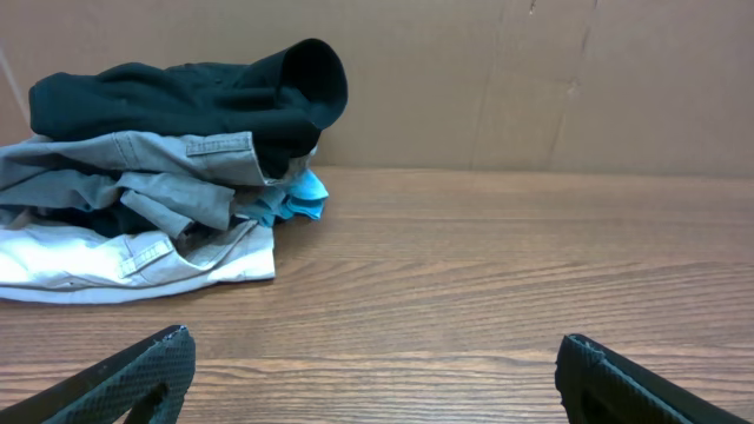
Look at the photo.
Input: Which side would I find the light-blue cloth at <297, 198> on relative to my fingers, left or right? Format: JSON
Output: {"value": "left"}
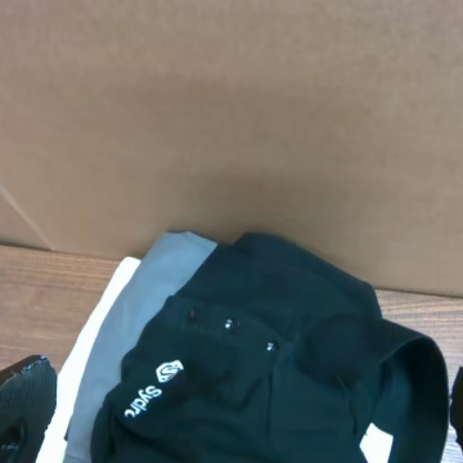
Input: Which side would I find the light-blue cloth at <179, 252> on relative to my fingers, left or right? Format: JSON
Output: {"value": "left"}
